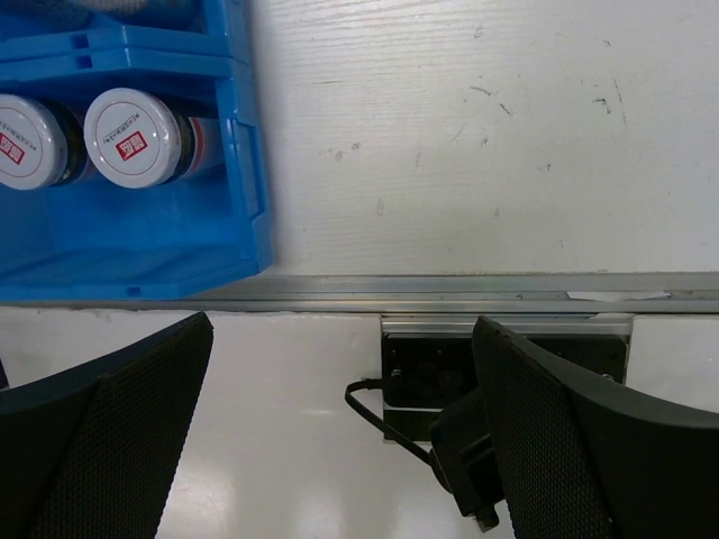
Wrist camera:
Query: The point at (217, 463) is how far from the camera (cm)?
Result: around 45.9 cm
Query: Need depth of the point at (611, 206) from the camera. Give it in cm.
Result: around 33.1 cm
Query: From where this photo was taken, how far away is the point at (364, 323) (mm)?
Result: around 387 mm
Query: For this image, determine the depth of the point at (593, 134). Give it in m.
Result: around 0.319 m
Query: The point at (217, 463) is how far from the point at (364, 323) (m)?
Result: around 0.229 m
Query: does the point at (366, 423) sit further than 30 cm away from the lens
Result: yes
